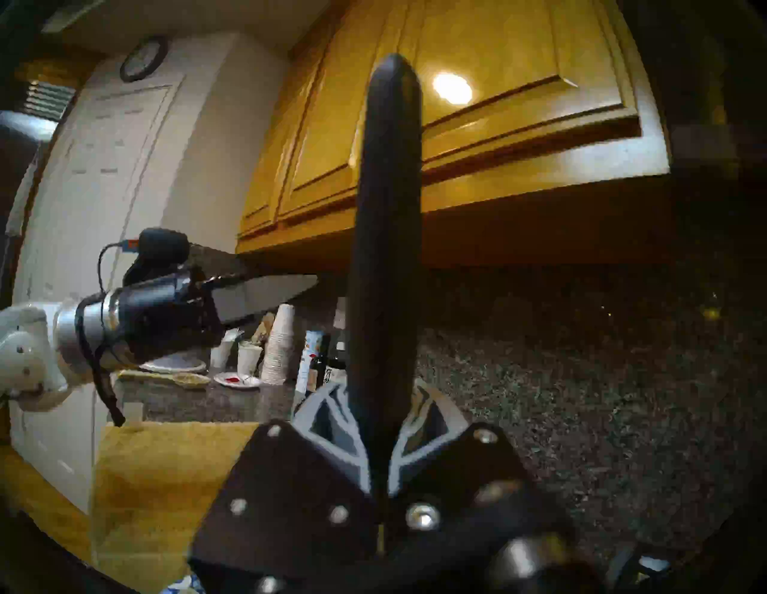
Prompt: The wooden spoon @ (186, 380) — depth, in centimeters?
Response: 85.1

